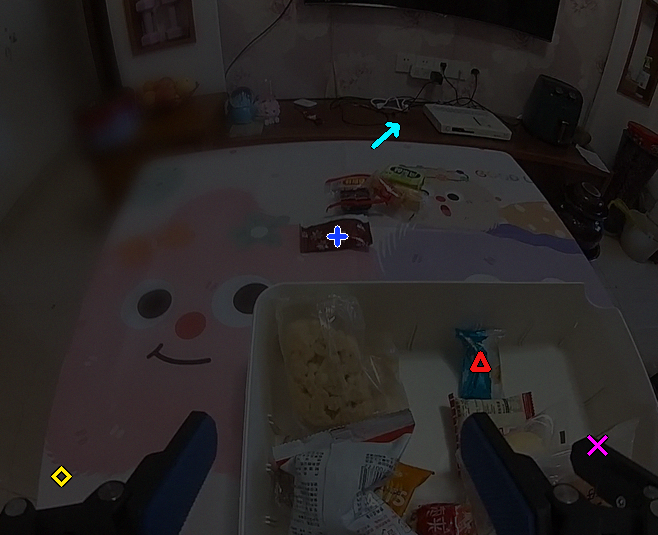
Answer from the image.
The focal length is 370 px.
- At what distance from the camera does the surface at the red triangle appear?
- 286 mm.
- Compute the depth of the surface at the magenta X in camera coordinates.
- 105 mm.
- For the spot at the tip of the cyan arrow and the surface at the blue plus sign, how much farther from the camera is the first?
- 937 mm.
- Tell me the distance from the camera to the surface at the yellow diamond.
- 230 mm.
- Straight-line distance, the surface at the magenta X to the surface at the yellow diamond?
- 397 mm.
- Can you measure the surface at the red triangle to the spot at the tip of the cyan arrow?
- 1254 mm.
